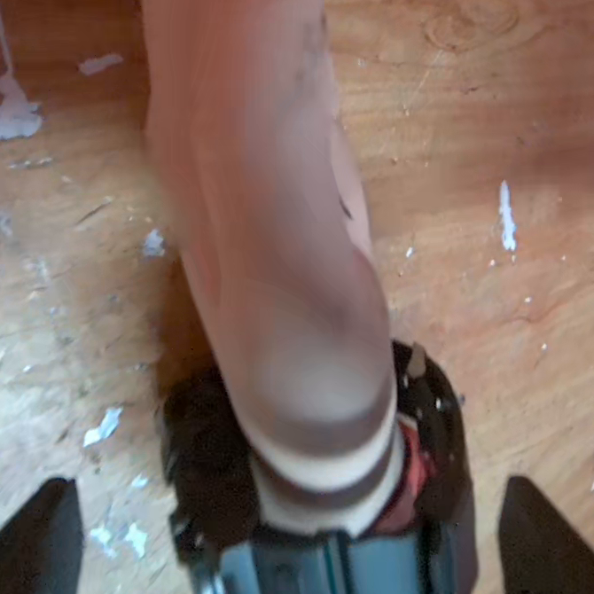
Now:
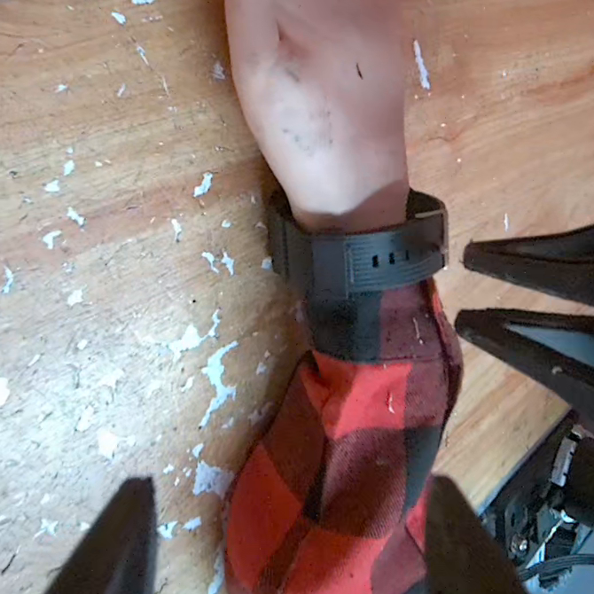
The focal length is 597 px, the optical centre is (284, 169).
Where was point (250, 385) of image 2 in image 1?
out of view
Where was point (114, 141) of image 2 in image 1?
out of view
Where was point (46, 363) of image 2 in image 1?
out of view
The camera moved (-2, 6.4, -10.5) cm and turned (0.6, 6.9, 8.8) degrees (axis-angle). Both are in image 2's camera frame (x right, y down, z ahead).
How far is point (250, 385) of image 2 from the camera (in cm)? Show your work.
In image 1: out of view, so can't triangulate
Depth ~ 27.3 cm
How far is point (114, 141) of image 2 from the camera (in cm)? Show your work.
In image 1: out of view, so can't triangulate
Depth ~ 22.1 cm
